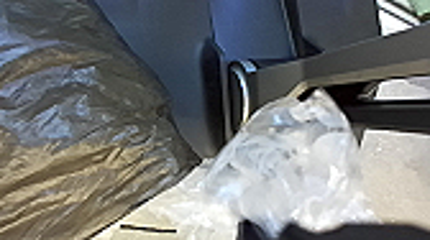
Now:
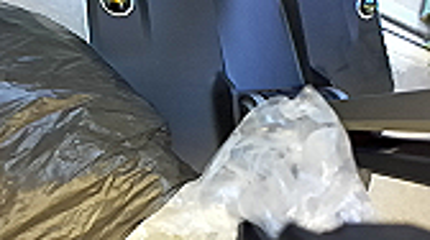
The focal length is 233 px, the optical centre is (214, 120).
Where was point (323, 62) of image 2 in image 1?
[315, 32]
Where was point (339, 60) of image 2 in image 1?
[331, 31]
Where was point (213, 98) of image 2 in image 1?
[202, 65]
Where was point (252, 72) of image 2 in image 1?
[242, 41]
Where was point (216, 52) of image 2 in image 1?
[205, 17]
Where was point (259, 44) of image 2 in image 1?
[251, 13]
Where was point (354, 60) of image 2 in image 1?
[347, 31]
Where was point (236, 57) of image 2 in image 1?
[227, 25]
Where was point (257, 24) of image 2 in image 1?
out of view
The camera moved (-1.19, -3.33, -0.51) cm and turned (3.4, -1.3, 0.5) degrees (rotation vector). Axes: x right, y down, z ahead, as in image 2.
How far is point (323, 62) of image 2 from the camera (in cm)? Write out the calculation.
Match in image 1: (315, 32)
Lens distortion: small
Without the rotation = (315, 32) rotated by (-3.4, 1.3, -0.5) degrees = (318, 46)
Disparity in y = 46 - 62 = -16 px
Pixels from centre = 46 - 120 = -74 px
Depth = (focal length * move down - pixels from centre * move ahead) / disparity = (233 * (-3.33) - (-74) * (-0.51)) / (-16) = (-775.89 - 37.74) / (-16) = -813.63 / (-16) = 50.9 cm
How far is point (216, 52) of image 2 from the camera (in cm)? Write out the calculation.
Match in image 1: (205, 17)
Lens distortion: small
Without the rotation = (205, 17) rotated by (-3.4, 1.3, -0.5) degrees = (210, 33)
Disparity in y = 33 - 52 = -19 px
Pixels from centre = 33 - 120 = -87 px
Depth = (focal length * move down - pixels from centre * move ahead) / disparity = (233 * (-3.33) - (-87) * (-0.51)) / (-19) = (-775.89 - 44.37) / (-19) = -820.26 / (-19) = 43.2 cm
